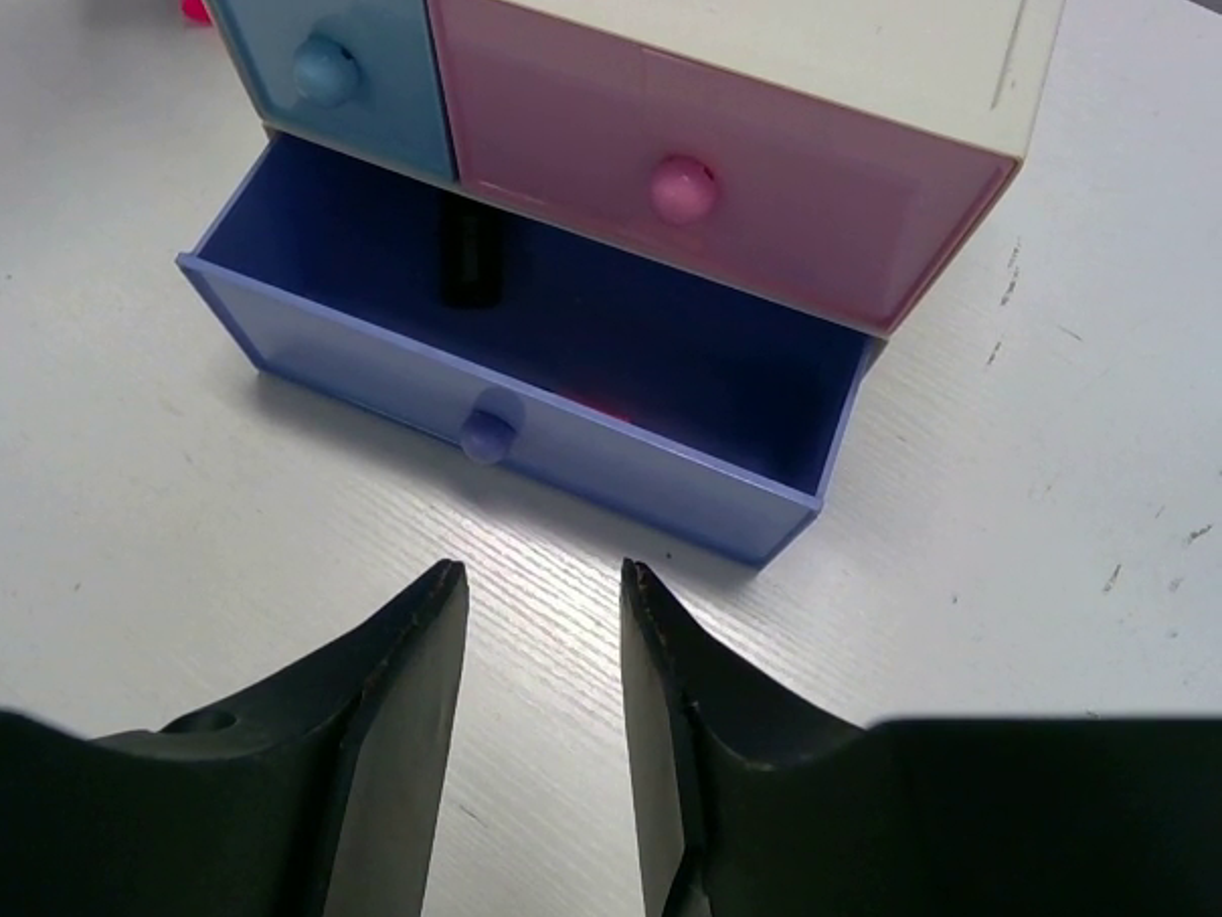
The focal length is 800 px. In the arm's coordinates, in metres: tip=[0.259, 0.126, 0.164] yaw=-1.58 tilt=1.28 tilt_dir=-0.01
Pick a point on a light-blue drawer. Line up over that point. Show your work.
Light-blue drawer: at (338, 65)
Where the gripper would land: (549, 694)
Gap right in the image ≈ -0.063 m
Gap up in the image ≈ 0.162 m
Image right, in the arm's axes = (cos(yaw), sin(yaw)) = (cos(-1.58), sin(-1.58)) = (-0.009, -1.000)
Image up, in the arm's axes = (-sin(yaw), cos(yaw)) = (1.000, -0.009)
Move = gap right × image right + gap up × image up = -0.063 × (-0.009, -1.000) + 0.162 × (1.000, -0.009) = (0.163, 0.062) m
New position = tip + move = (0.259, 0.126) + (0.163, 0.062) = (0.422, 0.188) m
Distance to move = √(0.163² + 0.062²) = 0.174 m
Lined up before the move (within 0.02 m)? 0.174 ≥ 0.02, so no
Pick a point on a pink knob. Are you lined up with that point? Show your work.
Pink knob: at (684, 187)
Where the gripper would land: (549, 694)
Gap right in the image ≈ 0.037 m
Gap up in the image ≈ 0.119 m
Image right, in the arm's axes = (cos(yaw), sin(yaw)) = (cos(-1.58), sin(-1.58)) = (-0.009, -1.000)
Image up, in the arm's axes = (-sin(yaw), cos(yaw)) = (1.000, -0.009)
Move = gap right × image right + gap up × image up = 0.037 × (-0.009, -1.000) + 0.119 × (1.000, -0.009) = (0.119, -0.038) m
New position = tip + move = (0.259, 0.126) + (0.119, -0.038) = (0.378, 0.088) m
Distance to move = √(0.119² + (-0.038)²) = 0.125 m
Lined up (within 0.02 m)? 0.125 ≥ 0.02, so no
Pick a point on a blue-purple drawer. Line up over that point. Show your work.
Blue-purple drawer: at (662, 393)
Where the gripper would land: (549, 694)
Gap right in the image ≈ 0.045 m
Gap up in the image ≈ 0.122 m
Image right, in the arm's axes = (cos(yaw), sin(yaw)) = (cos(-1.58), sin(-1.58)) = (-0.009, -1.000)
Image up, in the arm's axes = (-sin(yaw), cos(yaw)) = (1.000, -0.009)
Move = gap right × image right + gap up × image up = 0.045 × (-0.009, -1.000) + 0.122 × (1.000, -0.009) = (0.122, -0.046) m
New position = tip + move = (0.259, 0.126) + (0.122, -0.046) = (0.381, 0.080) m
Distance to move = √(0.122² + (-0.046)²) = 0.130 m
Lined up before the move (within 0.02 m)? 0.130 ≥ 0.02, so no
